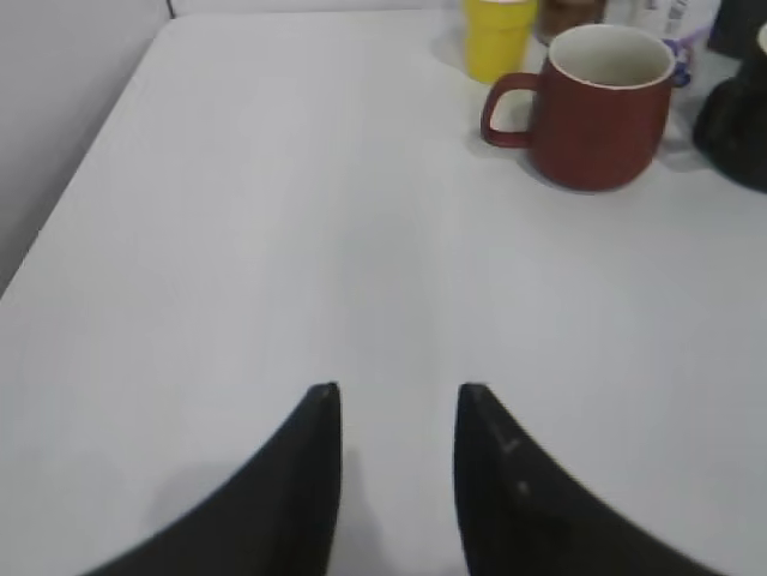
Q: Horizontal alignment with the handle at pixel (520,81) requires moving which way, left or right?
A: Right.
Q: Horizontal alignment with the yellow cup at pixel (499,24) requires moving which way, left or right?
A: Right.
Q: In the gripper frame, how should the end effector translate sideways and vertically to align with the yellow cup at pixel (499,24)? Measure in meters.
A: 0.08 meters right, 0.09 meters up.
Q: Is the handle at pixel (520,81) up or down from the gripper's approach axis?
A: Up.
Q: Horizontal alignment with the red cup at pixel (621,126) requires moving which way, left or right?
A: Right.
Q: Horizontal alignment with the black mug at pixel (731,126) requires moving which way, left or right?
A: Right.
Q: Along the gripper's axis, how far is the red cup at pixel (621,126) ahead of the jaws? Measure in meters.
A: 0.27 meters.
